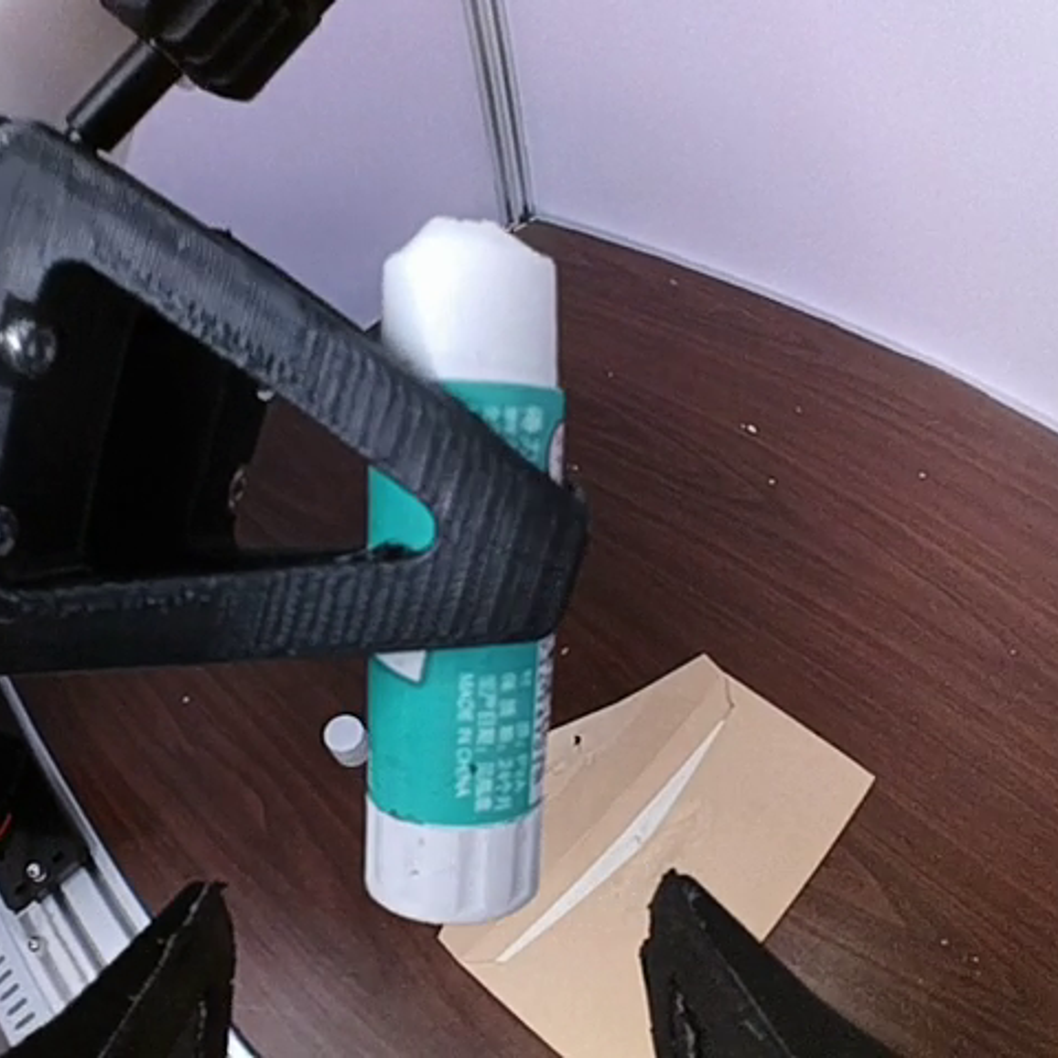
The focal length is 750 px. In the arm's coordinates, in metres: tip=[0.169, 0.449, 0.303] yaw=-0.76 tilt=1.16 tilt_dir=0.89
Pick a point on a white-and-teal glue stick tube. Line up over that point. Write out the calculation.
White-and-teal glue stick tube: at (457, 717)
Where the gripper would land: (439, 924)
Gap right in the image ≈ 0.009 m
Gap up in the image ≈ 0.017 m
Image right, in the arm's axes = (cos(yaw), sin(yaw)) = (cos(-0.76), sin(-0.76)) = (0.725, -0.689)
Image up, in the arm's axes = (-sin(yaw), cos(yaw)) = (0.689, 0.725)
Move = gap right × image right + gap up × image up = 0.009 × (0.725, -0.689) + 0.017 × (0.689, 0.725) = (0.018, 0.006) m
Target = tip + move = (0.169, 0.449) + (0.018, 0.006) = (0.187, 0.455) m
Distance to move = √(0.018² + 0.006²) = 0.019 m
Already lined up (within 0.02 m)? 0.019 < 0.02, so yes
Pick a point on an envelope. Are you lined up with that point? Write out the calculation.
Envelope: at (697, 781)
Where the gripper would land: (439, 924)
Gap right in the image ≈ 0.090 m
Gap up in the image ≈ 0.126 m
Image right, in the arm's axes = (cos(yaw), sin(yaw)) = (cos(-0.76), sin(-0.76)) = (0.725, -0.689)
Image up, in the arm's axes = (-sin(yaw), cos(yaw)) = (0.689, 0.725)
Move = gap right × image right + gap up × image up = 0.090 × (0.725, -0.689) + 0.126 × (0.689, 0.725) = (0.152, 0.029) m
Target = tip + move = (0.169, 0.449) + (0.152, 0.029) = (0.321, 0.478) m
Distance to move = √(0.152² + 0.029²) = 0.155 m
Lined up (within 0.02 m)? 0.155 ≥ 0.02, so no
